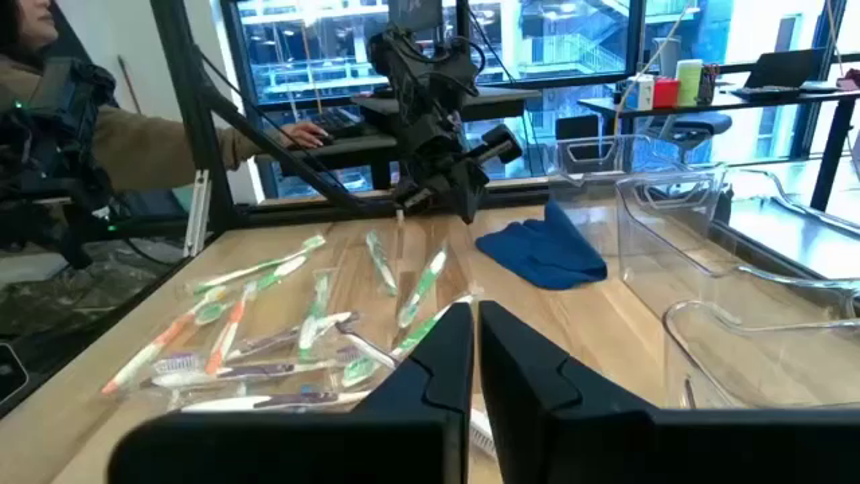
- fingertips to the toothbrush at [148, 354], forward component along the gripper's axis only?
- Approx. 24.1 cm.
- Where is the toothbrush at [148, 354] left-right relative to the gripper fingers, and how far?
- Left by 28.0 cm.
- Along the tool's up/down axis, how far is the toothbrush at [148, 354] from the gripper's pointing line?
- Down by 18.1 cm.
